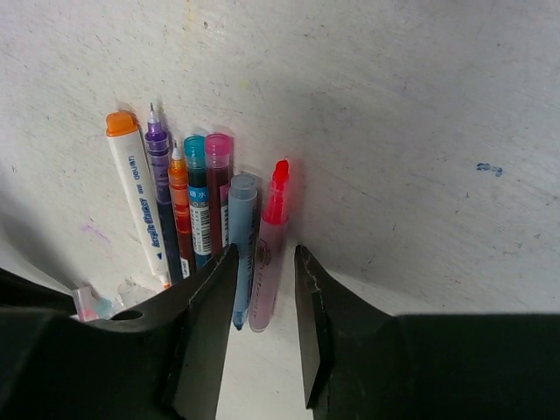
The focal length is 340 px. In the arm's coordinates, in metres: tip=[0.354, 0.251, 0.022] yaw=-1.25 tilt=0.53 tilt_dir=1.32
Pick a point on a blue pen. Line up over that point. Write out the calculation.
Blue pen: pixel (242, 235)
Spot straight below the gripper: (265, 253)
Error right in the image ~ -0.009 m
Error up in the image ~ 0.008 m
Image right, in the arm's axes = (cos(yaw), sin(yaw)) = (cos(-1.25), sin(-1.25)) = (0.315, -0.949)
Image up, in the arm's axes = (-sin(yaw), cos(yaw)) = (0.949, 0.315)
Move = error right * image right + error up * image up = -0.009 * (0.315, -0.949) + 0.008 * (0.949, 0.315) = (0.005, 0.011) m
New position = tip + move = (0.354, 0.251) + (0.005, 0.011) = (0.359, 0.262) m
Distance to move = sqrt(0.005**2 + 0.011**2) = 0.012 m
Lined up to begin with (within 0.02 m)? 0.012 < 0.02, so yes
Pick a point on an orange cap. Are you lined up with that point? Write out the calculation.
Orange cap: pixel (122, 124)
Spot straight below the gripper: (265, 253)
Error right in the image ~ -0.065 m
Error up in the image ~ 0.048 m
Image right, in the arm's axes = (cos(yaw), sin(yaw)) = (cos(-1.25), sin(-1.25)) = (0.315, -0.949)
Image up, in the arm's axes = (-sin(yaw), cos(yaw)) = (0.949, 0.315)
Move = error right * image right + error up * image up = -0.065 * (0.315, -0.949) + 0.048 * (0.949, 0.315) = (0.025, 0.077) m
New position = tip + move = (0.354, 0.251) + (0.025, 0.077) = (0.379, 0.328) m
Distance to move = sqrt(0.025**2 + 0.077**2) = 0.081 m
Lined up (within 0.02 m)? 0.081 >= 0.02, so no
